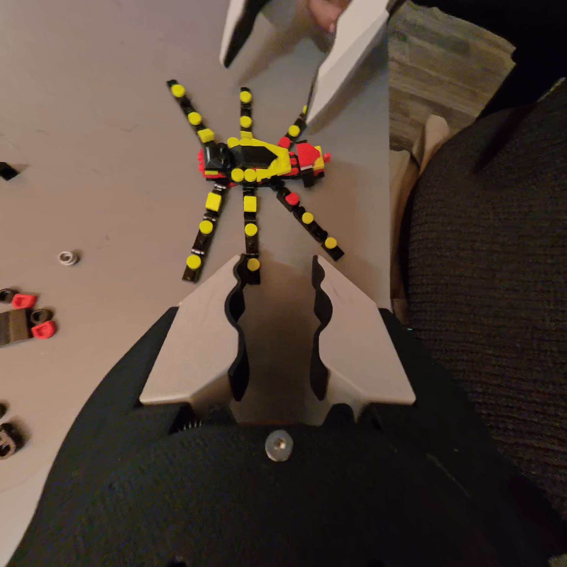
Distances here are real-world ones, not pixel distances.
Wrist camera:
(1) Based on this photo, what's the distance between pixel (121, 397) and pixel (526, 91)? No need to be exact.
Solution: I get 0.45 m.
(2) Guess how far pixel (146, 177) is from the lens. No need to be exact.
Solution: 0.16 m.
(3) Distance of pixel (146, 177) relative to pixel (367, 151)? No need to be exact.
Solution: That's roughly 0.18 m.
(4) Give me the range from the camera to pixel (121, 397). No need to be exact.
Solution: It's 0.06 m away.
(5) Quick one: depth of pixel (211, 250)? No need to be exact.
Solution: I'd estimate 0.15 m.
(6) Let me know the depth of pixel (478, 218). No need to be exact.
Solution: I'd say 0.16 m.
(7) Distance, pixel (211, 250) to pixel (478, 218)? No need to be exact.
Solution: Somewhere around 0.18 m.
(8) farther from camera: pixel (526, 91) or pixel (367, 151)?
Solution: Pixel (526, 91) is further away.
